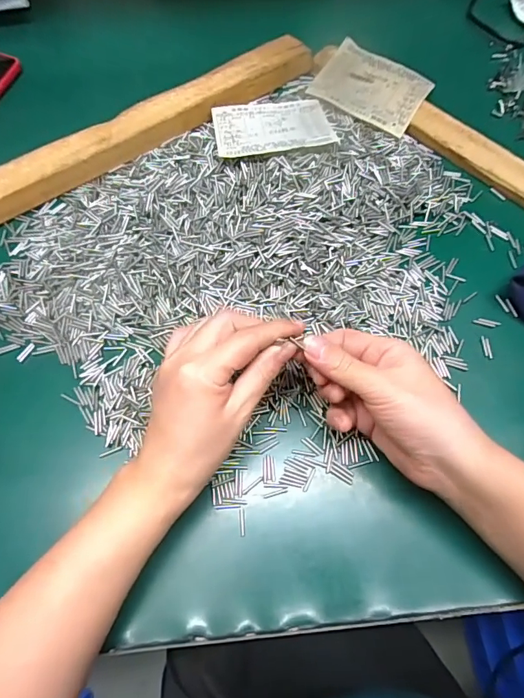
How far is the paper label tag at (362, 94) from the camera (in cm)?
45.4
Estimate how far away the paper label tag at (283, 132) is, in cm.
41.9
